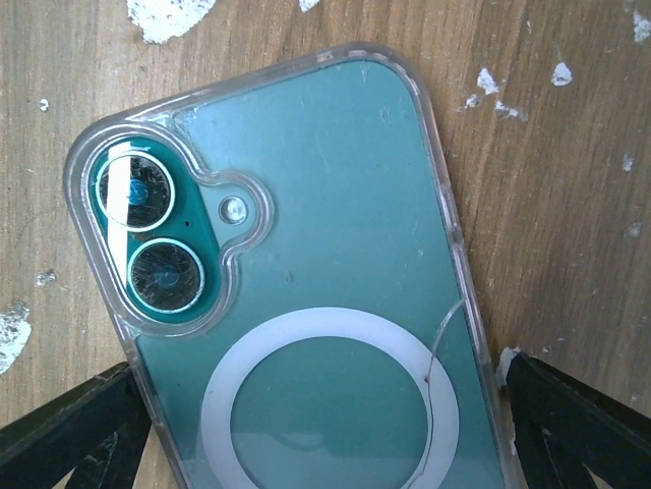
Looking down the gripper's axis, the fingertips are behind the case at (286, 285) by 6 millimeters.
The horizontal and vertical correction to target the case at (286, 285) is 10 millimeters to the left and 24 millimeters up.
